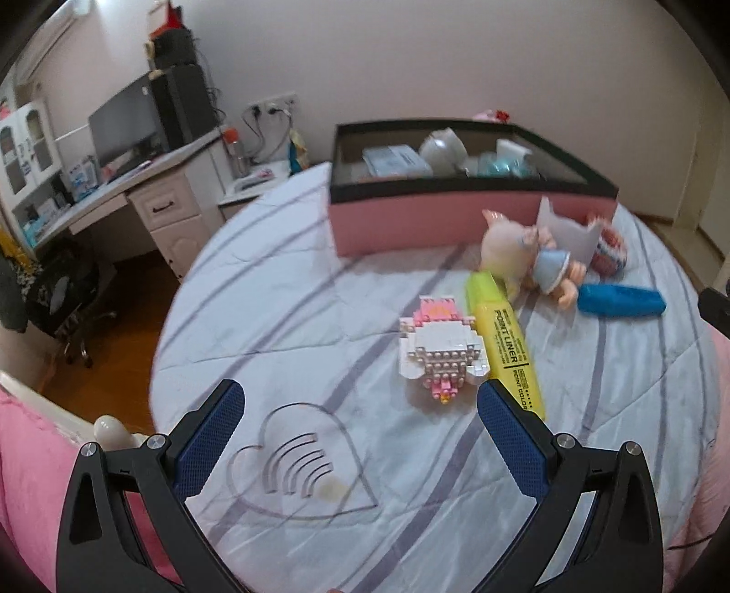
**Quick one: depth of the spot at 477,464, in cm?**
10.2 cm

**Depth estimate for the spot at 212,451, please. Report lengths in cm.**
7.7 cm

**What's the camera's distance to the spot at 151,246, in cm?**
161.8 cm

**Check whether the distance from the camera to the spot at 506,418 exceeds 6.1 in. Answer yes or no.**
no

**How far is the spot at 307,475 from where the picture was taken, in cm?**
10.7 cm

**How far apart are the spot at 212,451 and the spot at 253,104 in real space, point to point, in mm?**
1469 mm

